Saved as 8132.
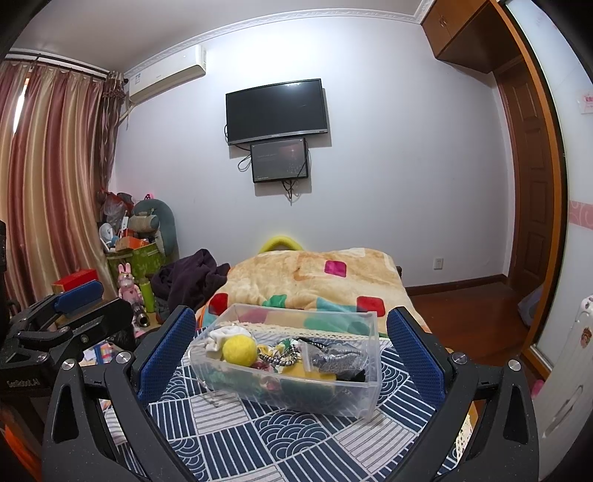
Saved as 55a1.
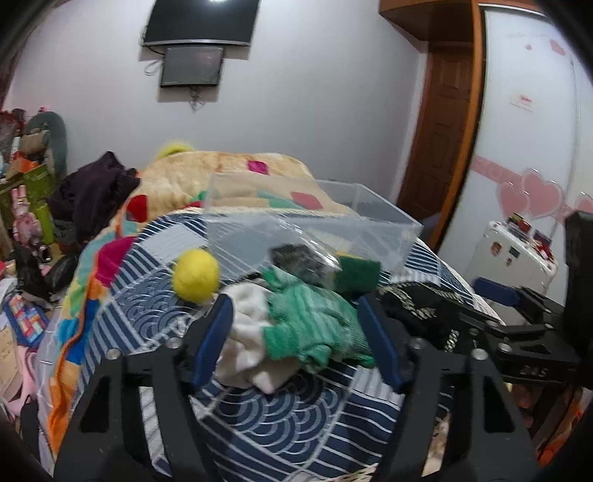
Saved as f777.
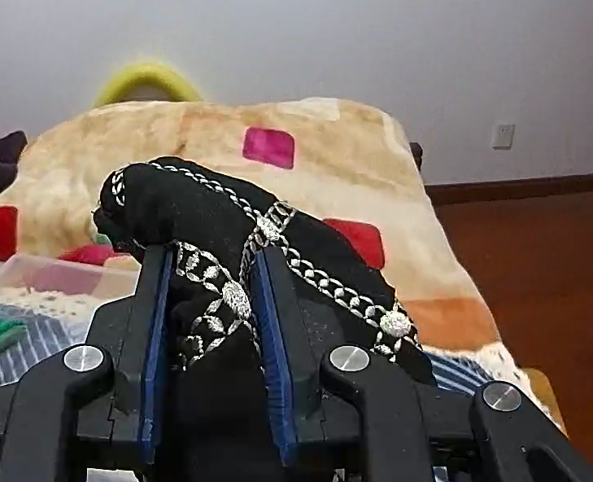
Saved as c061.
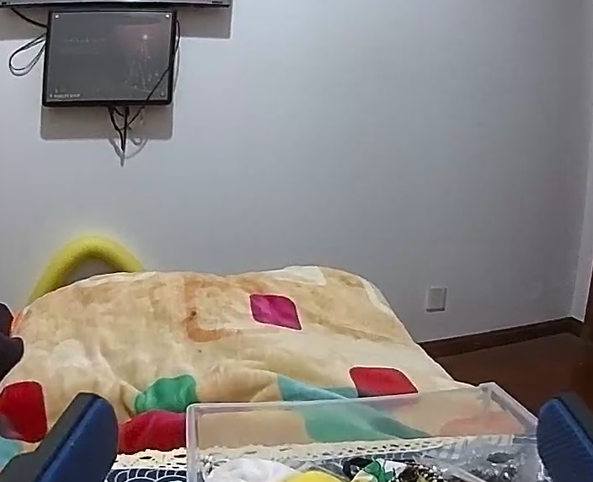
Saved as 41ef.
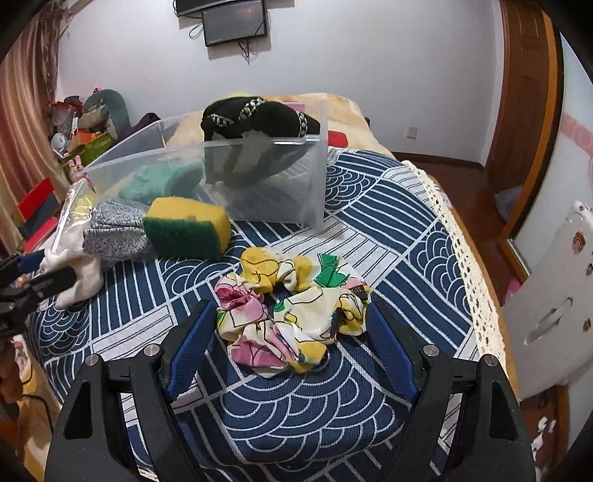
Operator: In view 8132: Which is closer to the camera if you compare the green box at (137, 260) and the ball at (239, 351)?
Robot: The ball.
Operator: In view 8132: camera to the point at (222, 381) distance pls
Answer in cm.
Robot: 25.8 centimeters.
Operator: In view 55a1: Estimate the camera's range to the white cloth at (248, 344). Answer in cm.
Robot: 12.6 centimeters.
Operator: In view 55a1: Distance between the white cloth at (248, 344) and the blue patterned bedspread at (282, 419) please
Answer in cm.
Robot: 5.7 centimeters.
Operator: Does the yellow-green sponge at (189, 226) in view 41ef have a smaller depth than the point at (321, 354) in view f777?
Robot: No.
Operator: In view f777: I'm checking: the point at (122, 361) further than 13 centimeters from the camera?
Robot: No.
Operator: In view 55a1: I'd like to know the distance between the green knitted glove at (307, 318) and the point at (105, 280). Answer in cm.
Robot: 44.7 centimeters.
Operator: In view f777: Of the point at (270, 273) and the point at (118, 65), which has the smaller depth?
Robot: The point at (270, 273).
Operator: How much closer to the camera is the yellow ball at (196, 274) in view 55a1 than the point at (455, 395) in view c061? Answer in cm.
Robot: 23.2 centimeters.
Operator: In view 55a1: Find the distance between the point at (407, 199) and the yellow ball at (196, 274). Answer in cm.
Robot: 239.5 centimeters.
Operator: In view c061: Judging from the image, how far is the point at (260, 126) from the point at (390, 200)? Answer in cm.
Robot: 54.9 centimeters.
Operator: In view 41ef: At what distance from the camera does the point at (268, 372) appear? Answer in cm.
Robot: 9.9 centimeters.
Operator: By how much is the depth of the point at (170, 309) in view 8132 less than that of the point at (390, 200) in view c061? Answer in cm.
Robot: 103.3 centimeters.
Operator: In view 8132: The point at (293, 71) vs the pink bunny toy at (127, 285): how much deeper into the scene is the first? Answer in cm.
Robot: 41.0 centimeters.
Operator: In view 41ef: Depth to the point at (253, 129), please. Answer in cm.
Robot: 12.9 centimeters.
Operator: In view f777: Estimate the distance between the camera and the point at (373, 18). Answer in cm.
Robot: 146.9 centimeters.
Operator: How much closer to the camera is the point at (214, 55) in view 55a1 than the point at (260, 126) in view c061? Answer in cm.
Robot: 64.0 centimeters.
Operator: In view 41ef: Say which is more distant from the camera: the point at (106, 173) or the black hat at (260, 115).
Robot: The point at (106, 173).
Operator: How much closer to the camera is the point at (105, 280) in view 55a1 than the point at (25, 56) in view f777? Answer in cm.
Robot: 106.3 centimeters.
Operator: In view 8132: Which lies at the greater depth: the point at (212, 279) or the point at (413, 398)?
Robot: The point at (212, 279).
